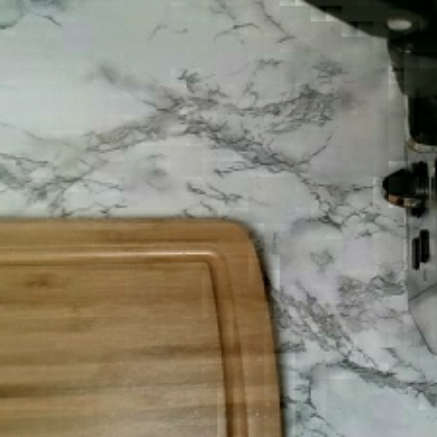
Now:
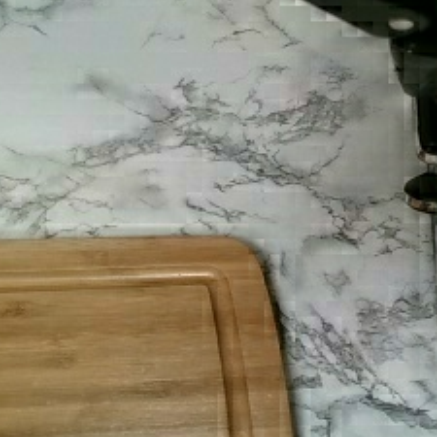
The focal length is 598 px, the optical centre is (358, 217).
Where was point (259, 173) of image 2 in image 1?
[254, 161]
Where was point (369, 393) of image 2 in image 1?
[346, 358]
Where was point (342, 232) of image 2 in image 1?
[328, 215]
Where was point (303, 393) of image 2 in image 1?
[289, 357]
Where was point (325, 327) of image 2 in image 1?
[309, 300]
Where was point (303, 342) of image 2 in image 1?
[290, 313]
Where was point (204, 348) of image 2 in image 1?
[205, 317]
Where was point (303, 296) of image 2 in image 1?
[291, 272]
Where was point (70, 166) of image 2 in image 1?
[85, 150]
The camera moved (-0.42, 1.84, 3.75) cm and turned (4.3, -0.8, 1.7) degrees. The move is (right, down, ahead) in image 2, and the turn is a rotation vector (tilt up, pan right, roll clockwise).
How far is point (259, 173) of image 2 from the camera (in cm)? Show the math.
Same point in image 1: (254, 161)
Lens distortion: small
Without the rotation = (254, 161) rotated by (-4.3, 0.8, -1.7) degrees = (262, 209)
Disparity in y = 209 - 173 = 36 px
Pixels from centre = 209 - 217 = -8 px
Depth = (focal length · move down - pixels from centre · move ahead) / disparity = (598 · 1.84 - (-8) · 3.75) / 36 = (1100.32 - (-30)) / 36 = 1130.32 / 36 = 31.4 cm
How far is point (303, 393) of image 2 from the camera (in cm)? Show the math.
Same point in image 1: (289, 357)
Lens distortion: small
Without the rotation = (289, 357) rotated by (-4.3, 0.8, -1.7) degrees = (301, 407)
Disparity in y = 407 - 393 = 14 px
Pixels from centre = 407 - 217 = 190 px
Depth = (focal length · move down - pixels from centre · move ahead) / disparity = (598 · 1.84 - 190 · 3.75) / 14 = (1100.32 - 712.5) / 14 = 387.82 / 14 = 27.7 cm
